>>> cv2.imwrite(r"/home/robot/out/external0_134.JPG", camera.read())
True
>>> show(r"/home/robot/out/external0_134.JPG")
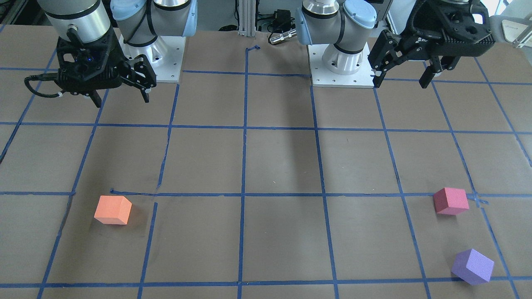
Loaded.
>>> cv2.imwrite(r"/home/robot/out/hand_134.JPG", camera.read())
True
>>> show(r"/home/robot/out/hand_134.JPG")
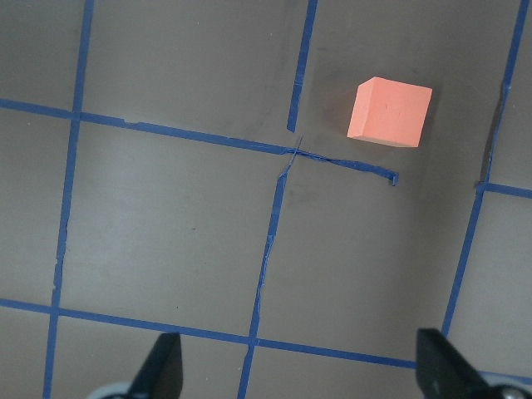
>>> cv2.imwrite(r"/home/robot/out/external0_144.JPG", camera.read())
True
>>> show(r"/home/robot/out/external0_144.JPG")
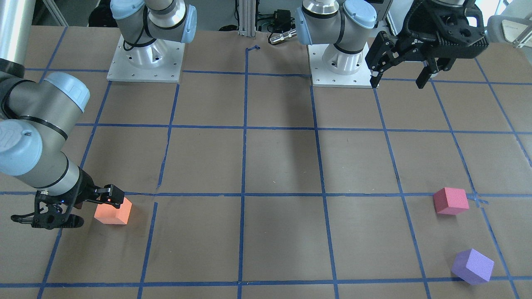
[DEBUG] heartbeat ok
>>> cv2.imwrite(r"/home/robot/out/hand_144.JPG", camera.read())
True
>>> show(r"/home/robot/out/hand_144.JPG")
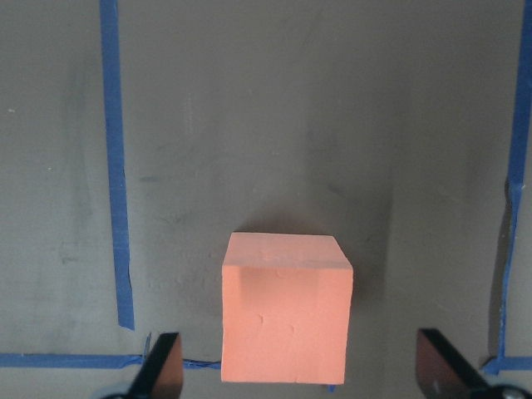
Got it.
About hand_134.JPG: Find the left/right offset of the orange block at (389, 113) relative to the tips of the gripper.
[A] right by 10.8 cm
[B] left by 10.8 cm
A

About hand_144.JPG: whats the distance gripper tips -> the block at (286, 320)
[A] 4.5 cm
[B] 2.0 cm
B

